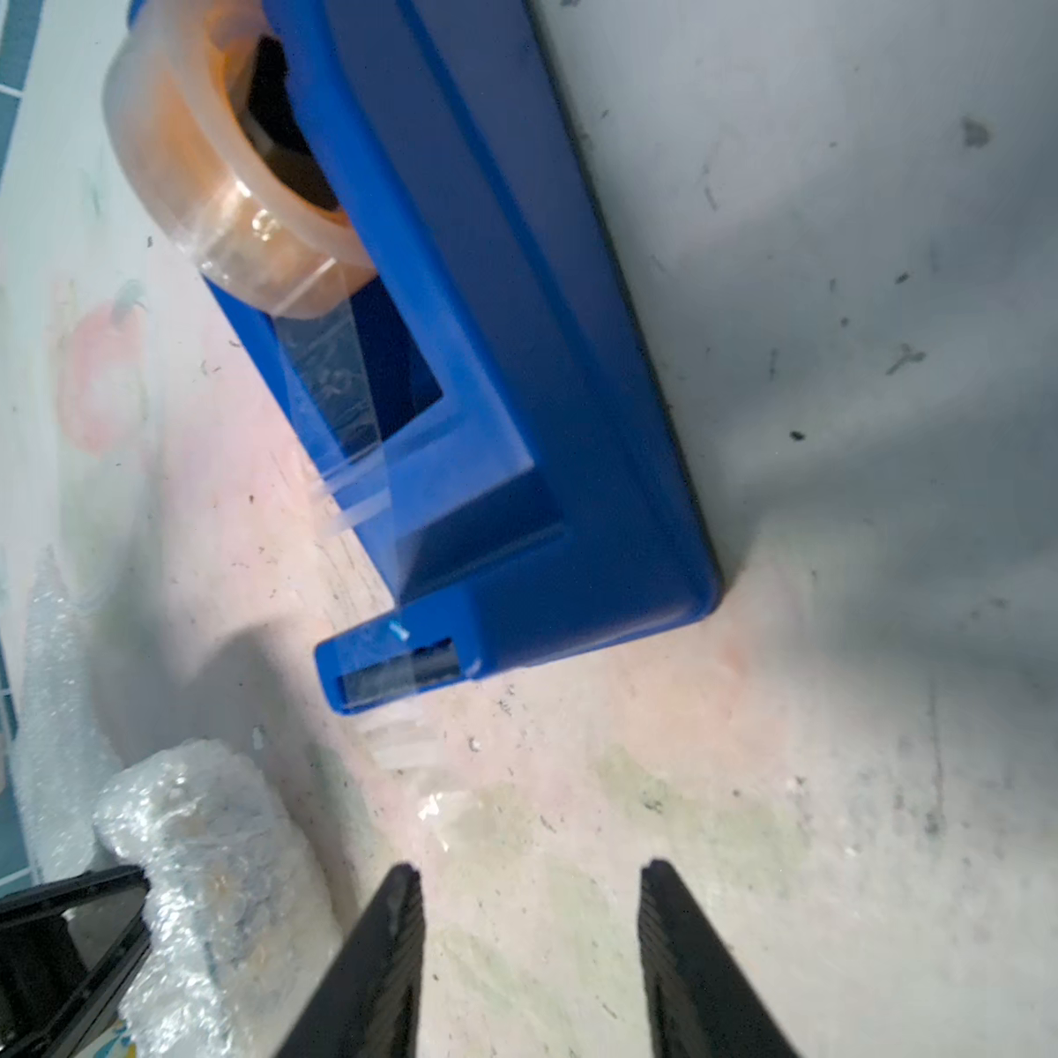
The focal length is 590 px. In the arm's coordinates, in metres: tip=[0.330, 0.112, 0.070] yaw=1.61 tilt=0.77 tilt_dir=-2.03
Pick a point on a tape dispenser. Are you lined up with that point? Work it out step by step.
Tape dispenser: at (486, 365)
Where the gripper would land if it went straight down: (678, 746)
Offset right in the picture ≈ -0.011 m
Offset up in the picture ≈ 0.076 m
Picture right, in the arm's axes = (cos(yaw), sin(yaw)) = (cos(1.61), sin(1.61)) = (-0.039, 0.999)
Picture up, in the arm's axes = (-sin(yaw), cos(yaw)) = (-0.999, -0.039)
Move = offset right * picture right + offset up * picture up = -0.011 * (-0.039, 0.999) + 0.076 * (-0.999, -0.039) = (-0.075, -0.014) m
Target = tip + move = (0.330, 0.112) + (-0.075, -0.014) = (0.255, 0.098) m
Distance to move = sqrt((-0.075)^2 + (-0.014)^2) = 0.076 m
Lined up (within 0.02 m)? 0.076 >= 0.02, so no
